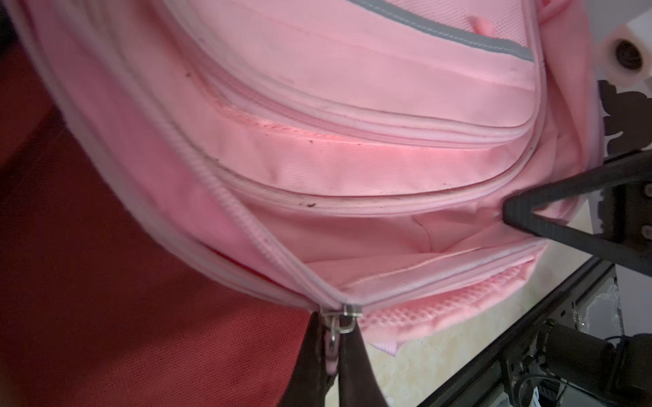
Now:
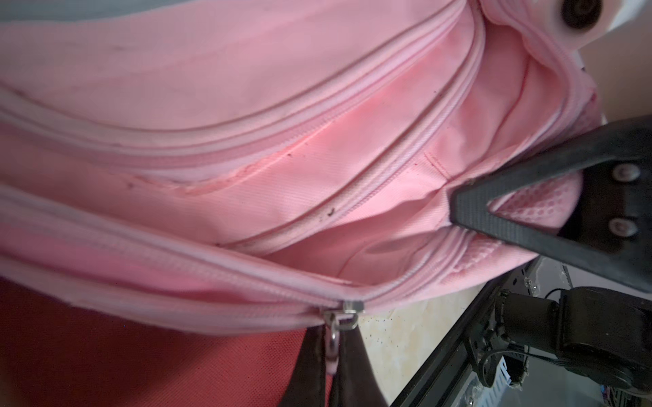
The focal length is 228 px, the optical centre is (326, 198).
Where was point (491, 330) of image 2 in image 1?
[530, 356]
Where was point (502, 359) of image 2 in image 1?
[538, 388]
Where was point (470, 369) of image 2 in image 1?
[501, 390]
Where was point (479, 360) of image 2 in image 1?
[514, 382]
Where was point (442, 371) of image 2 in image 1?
[474, 384]
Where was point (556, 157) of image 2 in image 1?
moved
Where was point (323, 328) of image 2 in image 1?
on the gripper
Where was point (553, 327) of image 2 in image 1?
[607, 369]
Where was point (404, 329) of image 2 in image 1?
[444, 335]
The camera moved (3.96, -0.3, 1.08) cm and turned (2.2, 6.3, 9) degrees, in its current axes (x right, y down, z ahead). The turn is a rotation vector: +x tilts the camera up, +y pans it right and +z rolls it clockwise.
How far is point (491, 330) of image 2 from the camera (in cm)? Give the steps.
Match in image 1: (530, 356)
Lens distortion: small, but non-square pixels can throw off triangulation
Estimated depth ≈ 32.4 cm
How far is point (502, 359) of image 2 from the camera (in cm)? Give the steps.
Match in image 1: (538, 388)
Lens distortion: small, but non-square pixels can throw off triangulation
Estimated depth ≈ 31.9 cm
